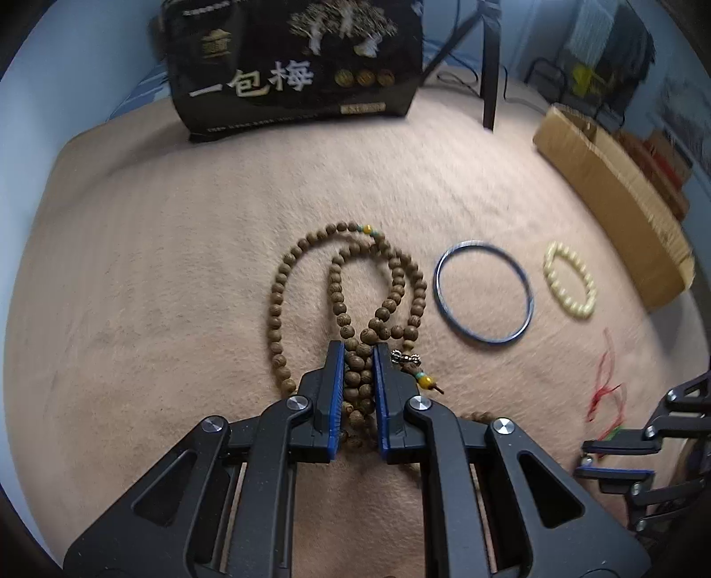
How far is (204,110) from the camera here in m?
0.18

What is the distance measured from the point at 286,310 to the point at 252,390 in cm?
4.4

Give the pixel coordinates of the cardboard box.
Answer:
(622, 195)

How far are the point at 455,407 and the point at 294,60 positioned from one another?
279 mm

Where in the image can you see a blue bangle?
[484, 291]

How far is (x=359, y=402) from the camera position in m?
0.11

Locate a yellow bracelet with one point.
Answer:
[569, 278]

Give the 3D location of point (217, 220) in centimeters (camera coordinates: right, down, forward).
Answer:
(-9.1, -3.9, 16.0)

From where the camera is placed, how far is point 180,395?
106 millimetres

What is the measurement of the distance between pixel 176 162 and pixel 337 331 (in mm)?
206

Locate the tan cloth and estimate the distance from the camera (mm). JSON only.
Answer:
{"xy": [155, 276], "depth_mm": 135}

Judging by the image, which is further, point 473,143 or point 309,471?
point 473,143

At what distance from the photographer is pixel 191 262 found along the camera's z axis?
0.470ft

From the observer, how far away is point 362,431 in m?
0.11

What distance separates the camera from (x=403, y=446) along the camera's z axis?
0.07 m

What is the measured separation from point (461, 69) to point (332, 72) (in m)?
0.47

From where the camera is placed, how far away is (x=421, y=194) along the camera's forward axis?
0.19 m

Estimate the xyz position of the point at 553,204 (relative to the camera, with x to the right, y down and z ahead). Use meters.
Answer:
(0.193, -0.074, 0.209)

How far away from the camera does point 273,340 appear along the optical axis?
0.13 m

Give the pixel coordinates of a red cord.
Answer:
(601, 391)

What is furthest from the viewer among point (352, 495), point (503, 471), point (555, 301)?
point (555, 301)

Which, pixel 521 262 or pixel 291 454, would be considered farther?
pixel 521 262

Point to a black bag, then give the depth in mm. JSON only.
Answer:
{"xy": [293, 66], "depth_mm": 181}
